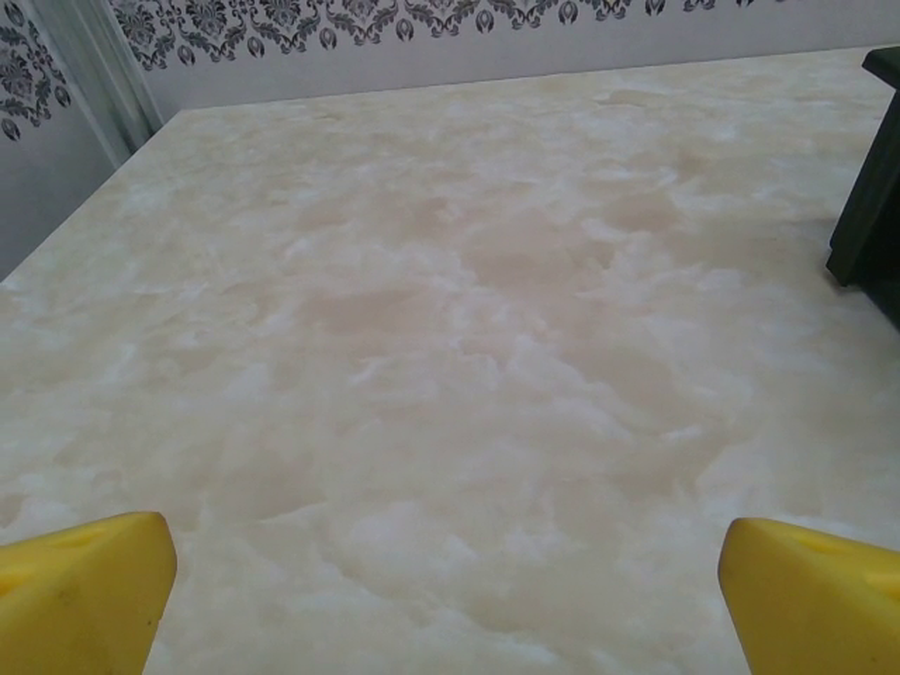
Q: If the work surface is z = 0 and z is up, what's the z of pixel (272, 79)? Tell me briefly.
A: Measured up from the work surface, pixel (272, 79) is at 0.02 metres.
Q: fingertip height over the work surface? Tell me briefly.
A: The fingertips are 0.07 metres off the work surface.
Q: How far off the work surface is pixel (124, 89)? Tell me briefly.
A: Pixel (124, 89) is 0.03 metres above the work surface.
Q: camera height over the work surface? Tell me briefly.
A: The camera is 0.16 metres above the work surface.
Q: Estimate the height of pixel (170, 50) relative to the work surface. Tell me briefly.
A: Pixel (170, 50) is 0.05 metres above the work surface.
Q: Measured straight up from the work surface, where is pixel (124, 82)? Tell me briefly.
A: Measured up from the work surface, pixel (124, 82) is at 0.03 metres.
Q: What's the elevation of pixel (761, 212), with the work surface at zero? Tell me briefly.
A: Measured up from the work surface, pixel (761, 212) is at 0.00 metres.
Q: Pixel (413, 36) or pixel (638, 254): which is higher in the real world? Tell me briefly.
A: Of pixel (413, 36) and pixel (638, 254), pixel (413, 36) is higher.
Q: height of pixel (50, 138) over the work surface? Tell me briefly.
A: Relative to the work surface, the height of pixel (50, 138) is 0.02 metres.
